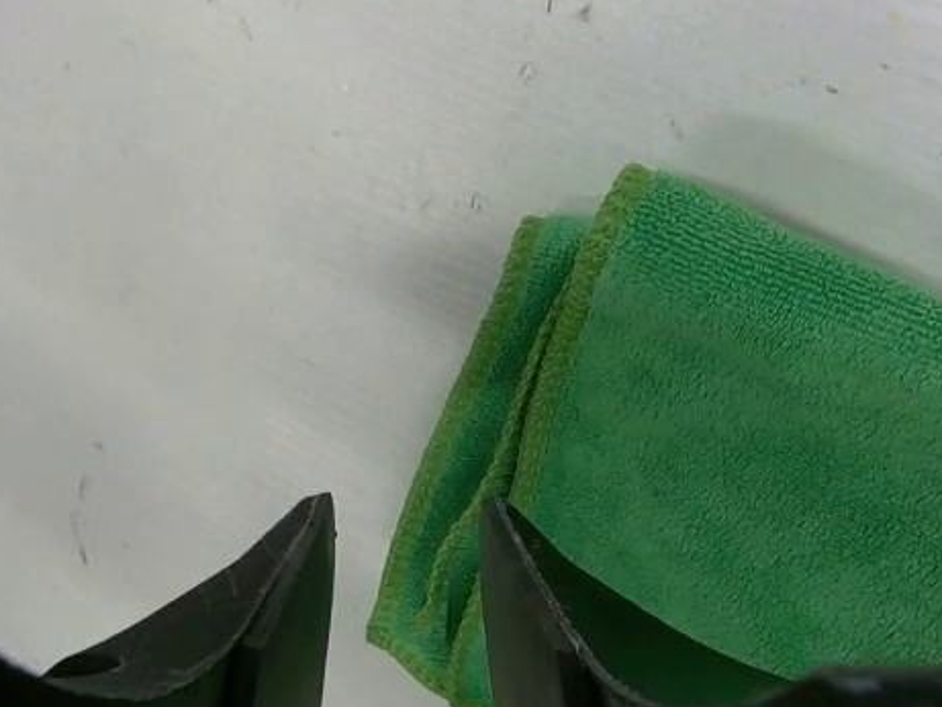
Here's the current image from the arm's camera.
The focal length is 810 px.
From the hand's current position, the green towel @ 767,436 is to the right.
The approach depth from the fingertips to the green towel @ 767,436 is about 2 cm.
